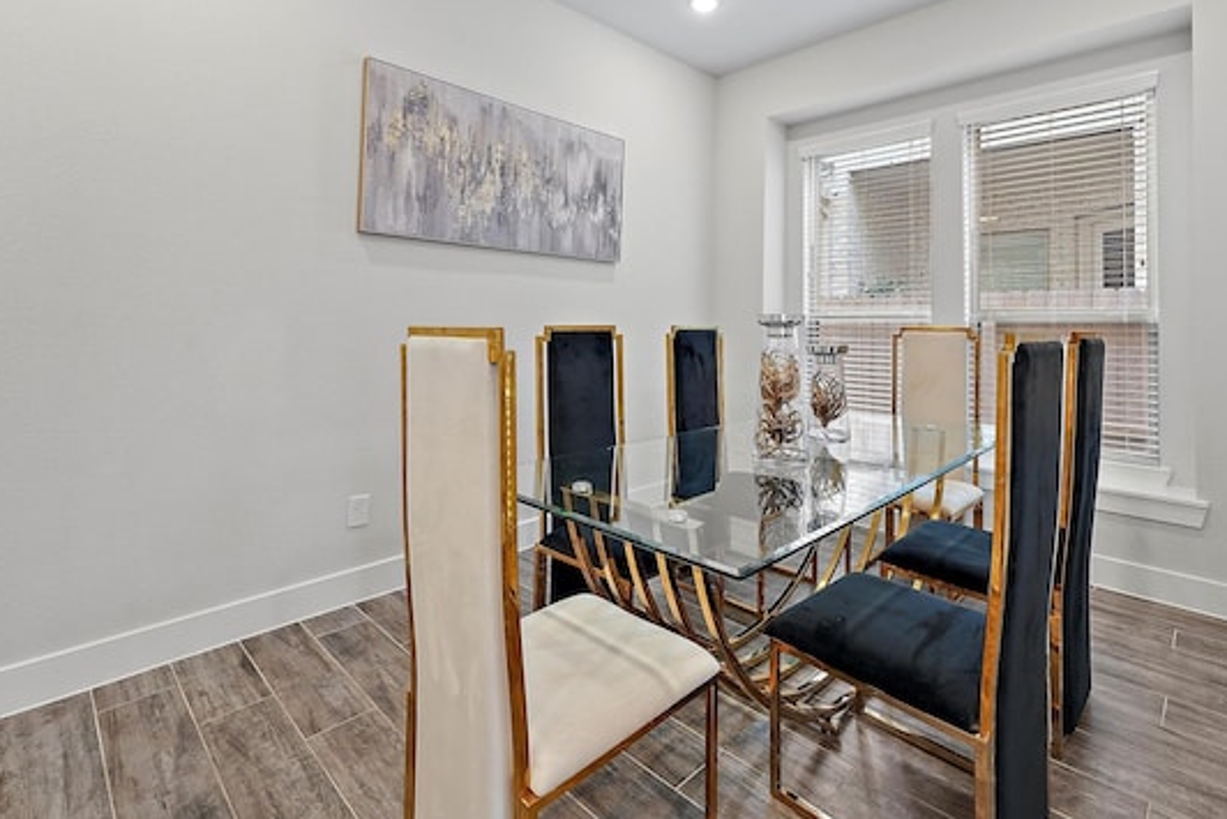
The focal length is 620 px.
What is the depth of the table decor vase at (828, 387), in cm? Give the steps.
Edges: (828, 344), (828, 440)
Actual size ≈ 33.6 cm
Size in the image = 440 - 344 = 96 px
Depth = focal length × actual size / size in the image = 620 × 33.6 / 96 = 217.0 cm
